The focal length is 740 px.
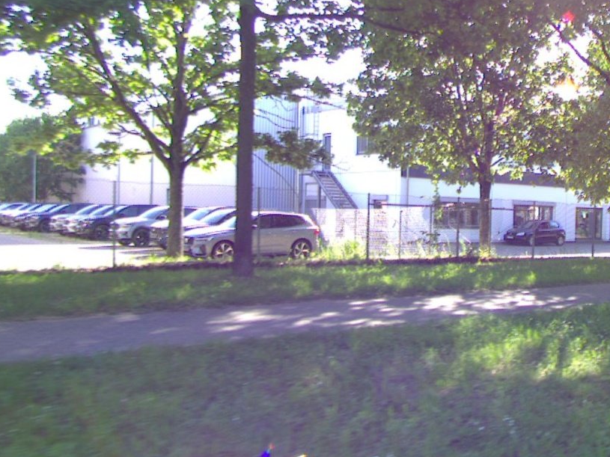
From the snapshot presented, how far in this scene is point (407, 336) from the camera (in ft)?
24.9

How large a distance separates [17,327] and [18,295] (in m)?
2.22

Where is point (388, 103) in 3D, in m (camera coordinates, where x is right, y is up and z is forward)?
(2.59, 3.72, 22.82)

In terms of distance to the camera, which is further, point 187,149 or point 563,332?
point 187,149

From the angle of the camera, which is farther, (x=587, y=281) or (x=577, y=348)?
(x=587, y=281)

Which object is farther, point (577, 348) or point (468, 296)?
point (468, 296)

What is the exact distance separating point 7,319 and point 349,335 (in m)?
3.98

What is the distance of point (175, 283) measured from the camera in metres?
12.3

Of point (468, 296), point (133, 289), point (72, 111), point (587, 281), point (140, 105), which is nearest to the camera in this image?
point (133, 289)

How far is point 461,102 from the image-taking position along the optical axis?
20.9 m

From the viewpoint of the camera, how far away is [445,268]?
54.4 feet

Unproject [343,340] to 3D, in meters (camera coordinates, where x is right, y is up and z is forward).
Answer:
(0.41, -1.09, 7.58)

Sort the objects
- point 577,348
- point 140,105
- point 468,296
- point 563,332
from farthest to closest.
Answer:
point 140,105
point 468,296
point 563,332
point 577,348

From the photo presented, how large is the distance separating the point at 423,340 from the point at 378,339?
0.51 meters

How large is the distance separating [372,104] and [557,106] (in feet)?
20.3

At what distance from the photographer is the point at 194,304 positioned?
1017cm

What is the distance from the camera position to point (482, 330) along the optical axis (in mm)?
8368

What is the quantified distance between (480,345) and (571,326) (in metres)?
1.79

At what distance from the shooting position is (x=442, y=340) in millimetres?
7748

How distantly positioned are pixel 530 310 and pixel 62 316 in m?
5.94

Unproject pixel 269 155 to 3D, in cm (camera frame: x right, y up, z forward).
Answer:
(-80, 170, 1822)

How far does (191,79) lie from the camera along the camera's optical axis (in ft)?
58.0

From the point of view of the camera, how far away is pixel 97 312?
9.57 meters
